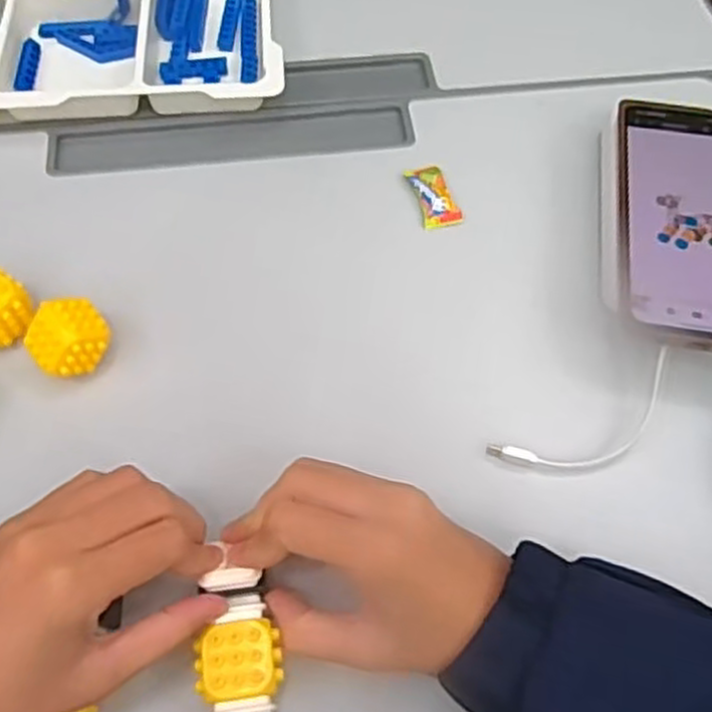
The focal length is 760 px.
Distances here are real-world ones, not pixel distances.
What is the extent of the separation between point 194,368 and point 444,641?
0.676 ft

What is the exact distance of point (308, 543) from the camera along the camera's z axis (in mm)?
303

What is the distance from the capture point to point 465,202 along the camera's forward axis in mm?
477

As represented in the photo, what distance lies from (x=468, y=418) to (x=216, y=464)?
13.7 centimetres

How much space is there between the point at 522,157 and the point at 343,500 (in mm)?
282

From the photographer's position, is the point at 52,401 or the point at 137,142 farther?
the point at 137,142

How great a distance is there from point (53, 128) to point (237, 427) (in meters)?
0.25

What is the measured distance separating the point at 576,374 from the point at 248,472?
0.616 ft

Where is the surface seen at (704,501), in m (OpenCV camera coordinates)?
(0.175, 0.072, 0.399)

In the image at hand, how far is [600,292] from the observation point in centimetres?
44.9

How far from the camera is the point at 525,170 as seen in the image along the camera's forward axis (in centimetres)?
48.7

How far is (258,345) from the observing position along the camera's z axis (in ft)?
1.45

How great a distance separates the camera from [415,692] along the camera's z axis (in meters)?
0.36

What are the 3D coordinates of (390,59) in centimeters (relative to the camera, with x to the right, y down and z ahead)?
(2.4, -22.2, 55.4)

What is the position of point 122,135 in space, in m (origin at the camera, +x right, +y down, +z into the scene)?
(-0.160, -0.152, 0.502)

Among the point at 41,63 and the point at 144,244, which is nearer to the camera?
the point at 144,244

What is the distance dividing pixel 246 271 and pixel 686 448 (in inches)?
10.49

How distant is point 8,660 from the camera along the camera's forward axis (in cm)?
26.1

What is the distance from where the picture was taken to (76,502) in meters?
0.30

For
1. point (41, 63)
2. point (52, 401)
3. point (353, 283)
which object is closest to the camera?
point (52, 401)

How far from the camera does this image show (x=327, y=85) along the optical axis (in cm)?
53.4

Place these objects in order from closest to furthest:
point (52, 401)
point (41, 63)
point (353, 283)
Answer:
1. point (52, 401)
2. point (353, 283)
3. point (41, 63)

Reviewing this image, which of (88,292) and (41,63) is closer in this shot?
(88,292)
